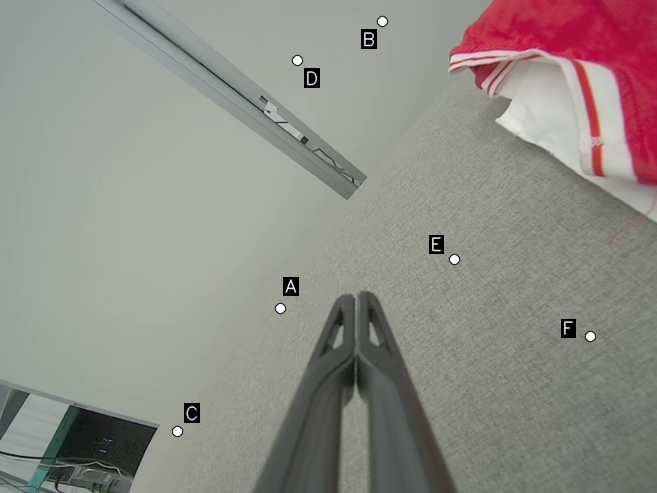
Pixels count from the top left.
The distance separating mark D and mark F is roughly 0.629 m.
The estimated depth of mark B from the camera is 0.585 m.
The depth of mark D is 0.616 m.
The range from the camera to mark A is 0.392 m.
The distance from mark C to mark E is 0.491 m.
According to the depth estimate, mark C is 0.488 m from the camera.
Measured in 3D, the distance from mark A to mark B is 0.510 m.
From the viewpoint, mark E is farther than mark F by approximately 0.081 m.
